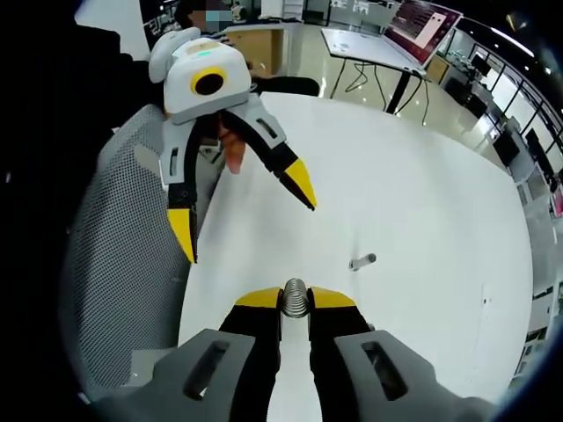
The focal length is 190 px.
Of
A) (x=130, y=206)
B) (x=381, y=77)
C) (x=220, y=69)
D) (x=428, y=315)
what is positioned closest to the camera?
(x=220, y=69)

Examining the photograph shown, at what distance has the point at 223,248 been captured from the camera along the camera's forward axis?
0.802 feet

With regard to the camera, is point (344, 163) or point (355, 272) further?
point (344, 163)

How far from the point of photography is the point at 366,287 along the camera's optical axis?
0.224 metres

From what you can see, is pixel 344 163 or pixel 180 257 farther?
pixel 344 163

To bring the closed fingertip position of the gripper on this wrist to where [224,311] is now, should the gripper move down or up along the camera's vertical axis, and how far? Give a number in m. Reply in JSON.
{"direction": "down", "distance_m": 0.074}

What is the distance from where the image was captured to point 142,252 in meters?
0.188

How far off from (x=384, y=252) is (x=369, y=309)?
0.284 feet

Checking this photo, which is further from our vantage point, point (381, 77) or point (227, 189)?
point (381, 77)

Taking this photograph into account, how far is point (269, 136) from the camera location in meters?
0.162

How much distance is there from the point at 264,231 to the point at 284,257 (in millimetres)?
46

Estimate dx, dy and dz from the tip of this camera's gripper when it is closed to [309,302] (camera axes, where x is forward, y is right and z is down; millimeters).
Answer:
(-31, 7, -8)

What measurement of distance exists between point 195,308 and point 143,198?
6.41 inches

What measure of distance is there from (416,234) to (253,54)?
1.985 metres

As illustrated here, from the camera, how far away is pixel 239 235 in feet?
0.832

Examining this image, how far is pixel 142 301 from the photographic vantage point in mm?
169

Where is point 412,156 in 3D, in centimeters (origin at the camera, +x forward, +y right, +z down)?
(34.0, 27.6, -11.3)

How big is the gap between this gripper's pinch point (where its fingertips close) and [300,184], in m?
0.093

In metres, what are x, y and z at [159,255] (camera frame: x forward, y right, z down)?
(0.214, -0.185, 0.069)

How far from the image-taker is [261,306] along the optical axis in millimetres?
82

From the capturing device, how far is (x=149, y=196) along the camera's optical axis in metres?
0.200

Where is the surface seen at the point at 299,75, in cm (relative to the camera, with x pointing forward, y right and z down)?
(178.6, 12.7, -155.2)

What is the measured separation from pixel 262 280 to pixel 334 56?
46.8 centimetres

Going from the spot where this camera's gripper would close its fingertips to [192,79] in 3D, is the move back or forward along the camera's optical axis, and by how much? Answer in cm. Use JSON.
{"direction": "back", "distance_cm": 2.9}

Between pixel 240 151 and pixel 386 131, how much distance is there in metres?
0.353

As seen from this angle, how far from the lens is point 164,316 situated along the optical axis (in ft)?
0.657

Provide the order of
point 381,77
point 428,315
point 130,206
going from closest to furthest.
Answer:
point 130,206
point 428,315
point 381,77
